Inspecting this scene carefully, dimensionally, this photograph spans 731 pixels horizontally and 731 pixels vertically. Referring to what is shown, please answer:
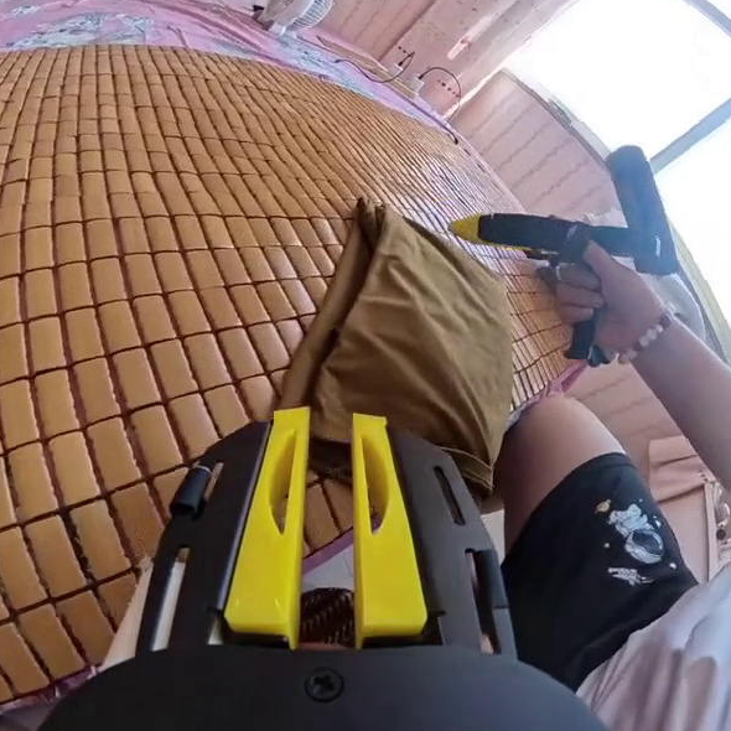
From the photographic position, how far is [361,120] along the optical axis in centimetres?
64.1

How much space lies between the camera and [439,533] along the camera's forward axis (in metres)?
0.07

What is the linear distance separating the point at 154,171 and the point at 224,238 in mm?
113

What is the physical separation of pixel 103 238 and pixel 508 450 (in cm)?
50.0

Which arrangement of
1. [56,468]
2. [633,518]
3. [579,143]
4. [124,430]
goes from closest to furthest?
1. [56,468]
2. [124,430]
3. [633,518]
4. [579,143]

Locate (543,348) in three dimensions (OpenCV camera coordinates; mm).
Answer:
(292, -33, 538)

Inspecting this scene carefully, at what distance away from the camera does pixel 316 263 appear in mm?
324

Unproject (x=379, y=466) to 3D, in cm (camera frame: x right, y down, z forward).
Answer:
(0.4, 2.8, 9.5)

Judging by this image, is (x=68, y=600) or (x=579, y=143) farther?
(x=579, y=143)

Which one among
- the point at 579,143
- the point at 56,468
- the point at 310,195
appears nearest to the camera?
the point at 56,468

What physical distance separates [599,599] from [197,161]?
560 mm

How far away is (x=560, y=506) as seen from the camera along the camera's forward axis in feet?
1.04

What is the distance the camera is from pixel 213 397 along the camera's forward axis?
0.20 meters

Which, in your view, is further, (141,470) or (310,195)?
(310,195)

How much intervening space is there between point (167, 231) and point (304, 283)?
0.12 meters

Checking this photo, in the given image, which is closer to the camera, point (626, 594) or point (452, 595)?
point (452, 595)

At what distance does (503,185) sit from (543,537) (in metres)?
1.14

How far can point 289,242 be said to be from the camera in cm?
31.8

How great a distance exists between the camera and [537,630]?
0.23 meters

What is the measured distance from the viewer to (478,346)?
0.37m

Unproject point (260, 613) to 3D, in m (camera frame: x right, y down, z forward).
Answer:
(-0.020, 0.047, 0.054)

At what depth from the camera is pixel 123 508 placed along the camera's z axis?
14.3cm

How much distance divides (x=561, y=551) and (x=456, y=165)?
917 millimetres
